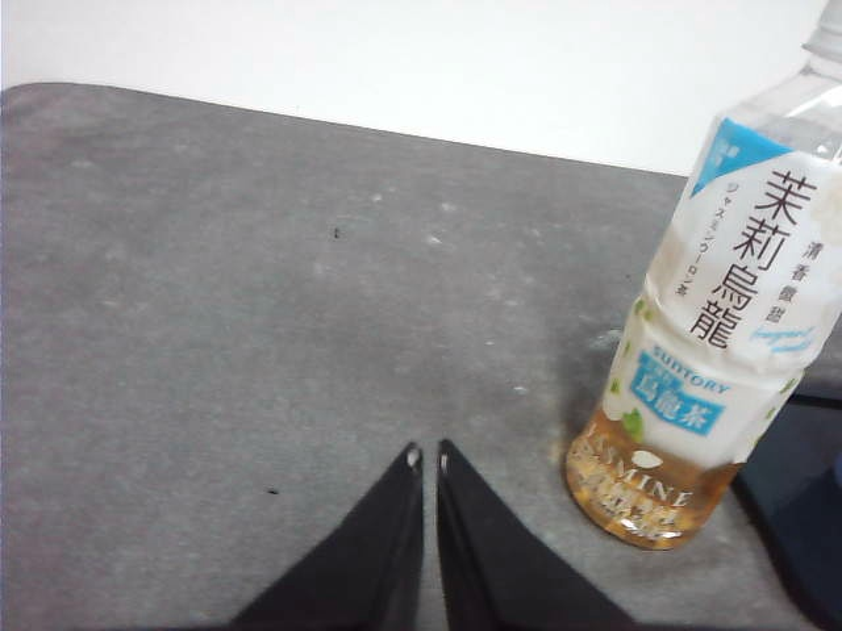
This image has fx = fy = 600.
How far must the arm move sideways so the gripper is aligned with the jasmine bottle at (703,329)? I need it in cm. Format: JSON Positive means right.
Answer: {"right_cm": 9.1}
How far is it, along the gripper's heading, from the fingertips to the jasmine bottle at (703,329)? I need it in cm. Format: JSON
Answer: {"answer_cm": 8.4}
